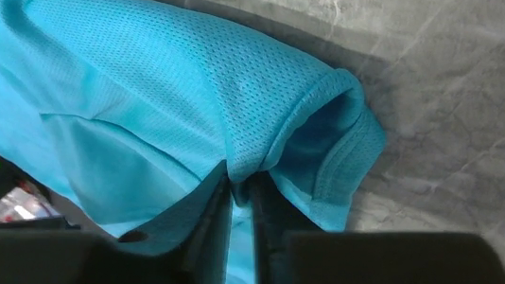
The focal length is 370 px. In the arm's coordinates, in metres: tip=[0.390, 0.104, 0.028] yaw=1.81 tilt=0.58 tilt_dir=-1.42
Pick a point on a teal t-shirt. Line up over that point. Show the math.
Teal t-shirt: pixel (161, 68)
Spot straight below the gripper: (257, 148)
Gap right in the picture: about -0.032 m
Gap up in the picture: about 0.038 m
Picture right, in the arm's axes = (cos(yaw), sin(yaw)) = (cos(1.81), sin(1.81)) = (-0.237, 0.972)
Picture up, in the arm's axes = (-sin(yaw), cos(yaw)) = (-0.972, -0.237)
Move = gap right * picture right + gap up * picture up = -0.032 * (-0.237, 0.972) + 0.038 * (-0.972, -0.237) = (-0.029, -0.040) m
New position = tip + move = (0.390, 0.104) + (-0.029, -0.040) = (0.361, 0.064) m
Distance to move = sqrt((-0.029)^2 + (-0.040)^2) = 0.049 m
Lined up before the move (within 0.02 m)? 0.049 >= 0.02, so no
